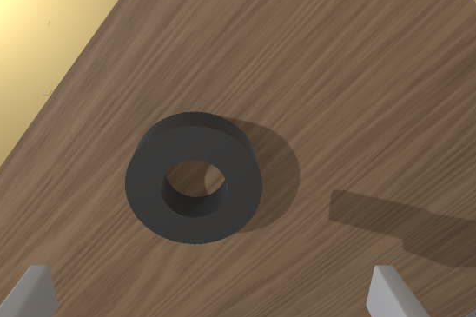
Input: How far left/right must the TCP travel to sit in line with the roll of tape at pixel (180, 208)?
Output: Left 2 centimeters.
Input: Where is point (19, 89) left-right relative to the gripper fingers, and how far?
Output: Left 9 centimeters.
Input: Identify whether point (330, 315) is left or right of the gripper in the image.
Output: Right.
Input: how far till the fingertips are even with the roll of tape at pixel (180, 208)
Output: ~8 centimeters.
